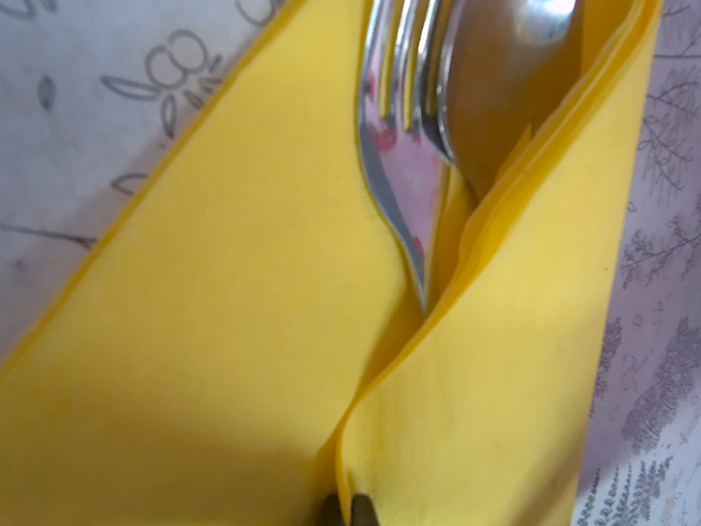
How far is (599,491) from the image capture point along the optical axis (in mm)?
180

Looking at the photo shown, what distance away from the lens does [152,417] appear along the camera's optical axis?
0.217 feet

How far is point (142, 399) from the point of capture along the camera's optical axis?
6.5 cm

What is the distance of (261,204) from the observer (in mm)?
69

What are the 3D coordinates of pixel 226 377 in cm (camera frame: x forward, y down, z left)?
(7.1, 1.7, 2.0)

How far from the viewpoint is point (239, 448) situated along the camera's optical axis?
75 mm

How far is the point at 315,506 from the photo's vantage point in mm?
87

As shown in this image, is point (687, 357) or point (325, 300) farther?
point (687, 357)

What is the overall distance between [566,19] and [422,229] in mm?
49

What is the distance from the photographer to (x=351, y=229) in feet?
0.258

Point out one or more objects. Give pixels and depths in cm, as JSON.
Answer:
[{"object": "utensils", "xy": [482, 39], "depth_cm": 8.0}]

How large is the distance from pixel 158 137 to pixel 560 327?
0.101m

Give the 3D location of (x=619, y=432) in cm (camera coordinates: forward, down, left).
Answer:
(17.9, 6.4, -10.8)

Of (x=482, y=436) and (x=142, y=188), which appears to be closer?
(x=142, y=188)

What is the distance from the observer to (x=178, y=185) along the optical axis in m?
0.063

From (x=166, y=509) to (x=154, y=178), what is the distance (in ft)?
0.158

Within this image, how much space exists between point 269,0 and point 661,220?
0.157m
